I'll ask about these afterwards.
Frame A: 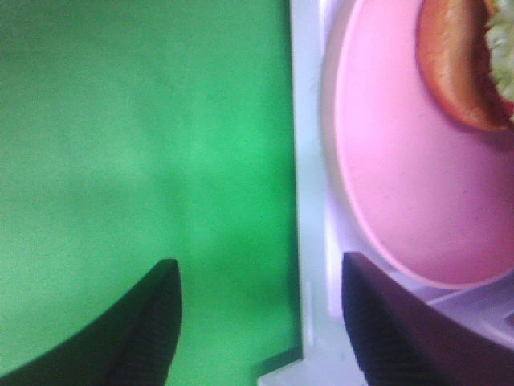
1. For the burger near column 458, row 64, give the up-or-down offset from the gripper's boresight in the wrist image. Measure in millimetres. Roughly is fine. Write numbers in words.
up fifty-two millimetres
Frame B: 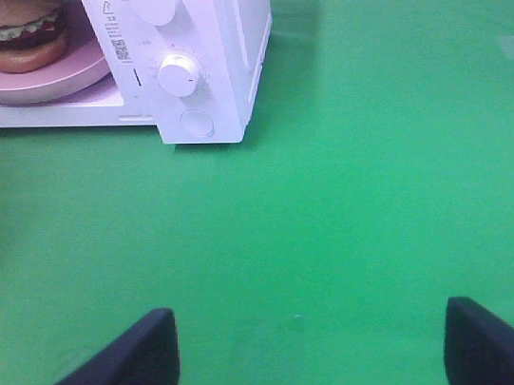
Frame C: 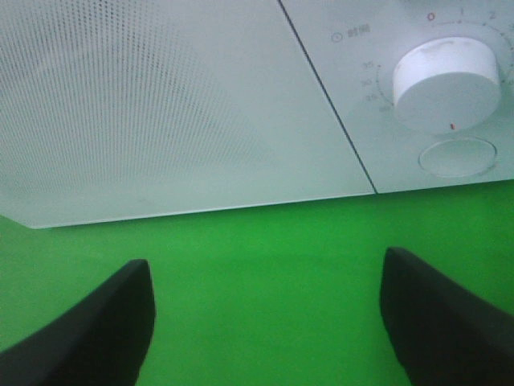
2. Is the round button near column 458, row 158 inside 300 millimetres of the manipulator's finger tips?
yes
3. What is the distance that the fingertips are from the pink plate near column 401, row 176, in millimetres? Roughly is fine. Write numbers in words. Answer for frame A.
one hundred forty millimetres
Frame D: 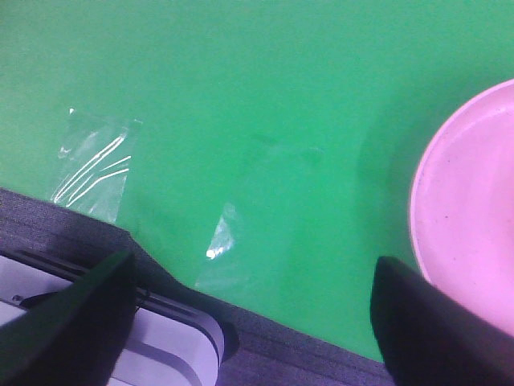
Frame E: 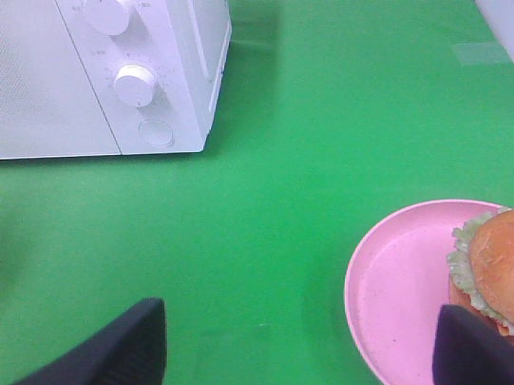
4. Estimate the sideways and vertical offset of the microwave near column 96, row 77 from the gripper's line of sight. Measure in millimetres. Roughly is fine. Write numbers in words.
left one hundred eighty-eight millimetres, then up twenty-eight millimetres
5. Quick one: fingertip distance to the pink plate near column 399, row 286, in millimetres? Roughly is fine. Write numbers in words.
two hundred eighty-one millimetres
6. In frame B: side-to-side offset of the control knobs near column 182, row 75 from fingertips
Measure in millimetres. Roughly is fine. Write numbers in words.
left one hundred eight millimetres
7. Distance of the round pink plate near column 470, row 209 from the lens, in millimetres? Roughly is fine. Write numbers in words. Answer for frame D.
two hundred eighty-two millimetres
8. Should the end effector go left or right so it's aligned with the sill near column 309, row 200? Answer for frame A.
right
